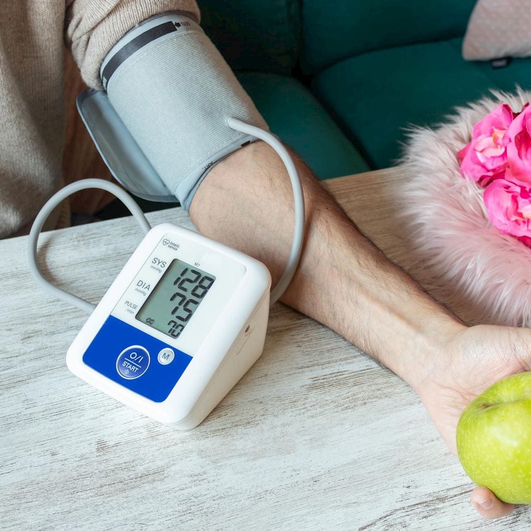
[request] How wide is the blood pressure cuff from the gripper's point of view in centimeters?
[reply] 14.2 cm.
[request] How wide is the white blood pressure monitor body from the gripper's point of view in centimeters?
[reply] 10.4 cm.
[request] Which one is deeper in the image, the blood pressure cuff or the green apple near (526, 438)?
[reply] The blood pressure cuff.
[request] please estimate depth for the white blood pressure monitor body
Give it in centimeters.
[reply] 54.7 cm.
[request] Distance between the green apple near (526, 438) and the white blood pressure monitor body near (174, 327) please
Give it in centimeters.
[reply] 23.0 cm.
